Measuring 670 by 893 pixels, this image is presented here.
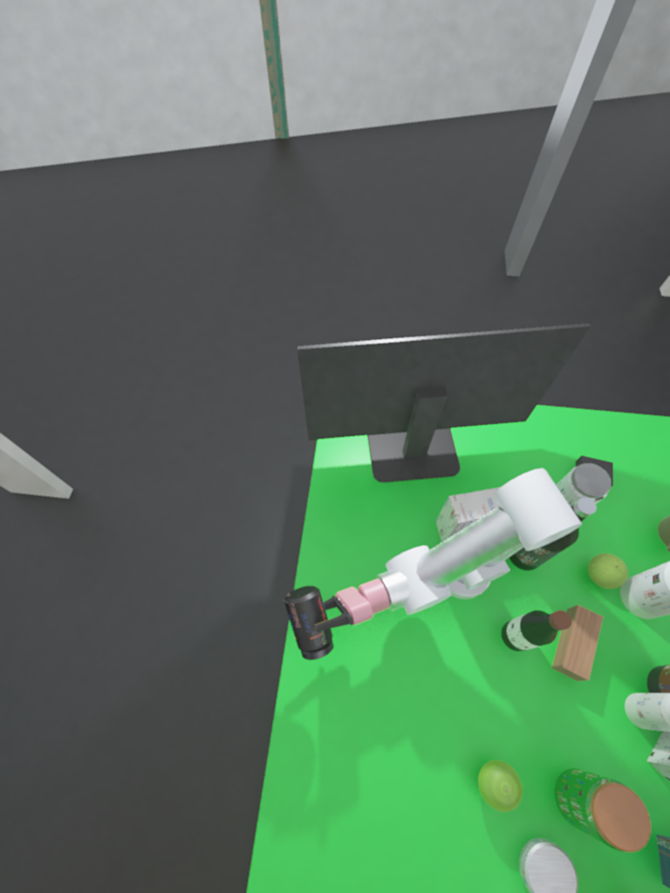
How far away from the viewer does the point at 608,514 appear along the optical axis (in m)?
1.08

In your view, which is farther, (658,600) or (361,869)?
(658,600)

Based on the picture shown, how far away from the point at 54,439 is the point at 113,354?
1.559 ft

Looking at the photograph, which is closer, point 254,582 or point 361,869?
point 361,869

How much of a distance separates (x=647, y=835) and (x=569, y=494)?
0.58 m

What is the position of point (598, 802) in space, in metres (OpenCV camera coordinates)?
(0.407, 0.550, 0.704)

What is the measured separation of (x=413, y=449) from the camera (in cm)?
110.3

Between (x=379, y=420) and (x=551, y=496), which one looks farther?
(x=379, y=420)

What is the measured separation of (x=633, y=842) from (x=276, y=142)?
11.588 ft

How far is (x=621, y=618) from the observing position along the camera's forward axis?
38.23 inches

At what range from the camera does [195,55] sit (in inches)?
100.13

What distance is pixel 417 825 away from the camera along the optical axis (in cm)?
81.0

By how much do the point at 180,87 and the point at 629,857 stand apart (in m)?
3.65

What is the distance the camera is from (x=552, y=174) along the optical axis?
1.89 m

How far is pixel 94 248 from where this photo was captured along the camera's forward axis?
248.8cm

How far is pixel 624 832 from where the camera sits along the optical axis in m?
0.69

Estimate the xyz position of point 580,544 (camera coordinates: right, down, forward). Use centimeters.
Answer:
(56.4, 22.5, 104.9)

